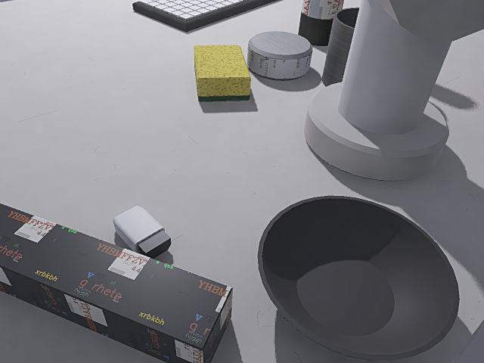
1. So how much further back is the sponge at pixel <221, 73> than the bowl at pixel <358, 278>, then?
17.2 centimetres
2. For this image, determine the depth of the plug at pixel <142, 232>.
29.5 centimetres
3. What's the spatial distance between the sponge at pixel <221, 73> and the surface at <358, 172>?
19.6 centimetres
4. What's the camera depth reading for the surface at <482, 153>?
41.7 centimetres
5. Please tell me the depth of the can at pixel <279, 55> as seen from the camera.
49.3 centimetres
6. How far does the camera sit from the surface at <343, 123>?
38.1 centimetres
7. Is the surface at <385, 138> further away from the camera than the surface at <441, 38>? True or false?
True
